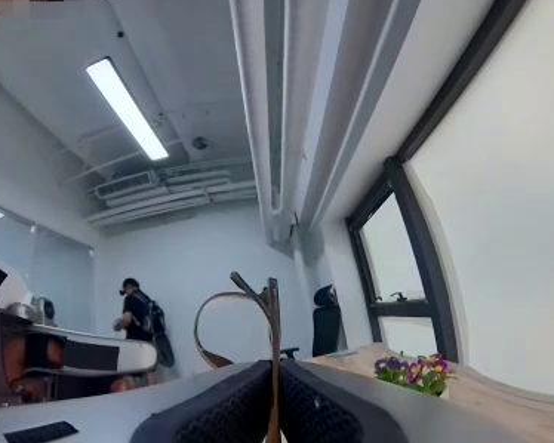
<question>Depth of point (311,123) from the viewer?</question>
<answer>127.3 cm</answer>
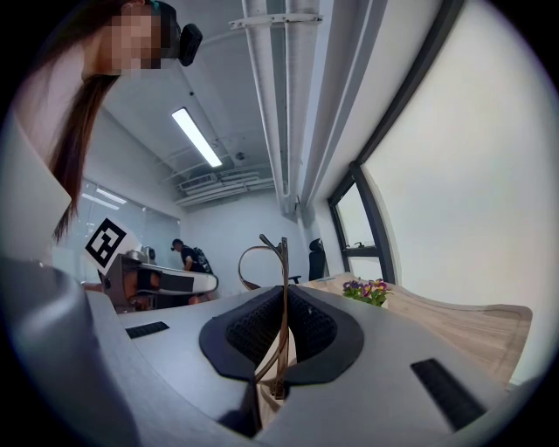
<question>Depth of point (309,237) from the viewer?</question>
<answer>264.8 cm</answer>
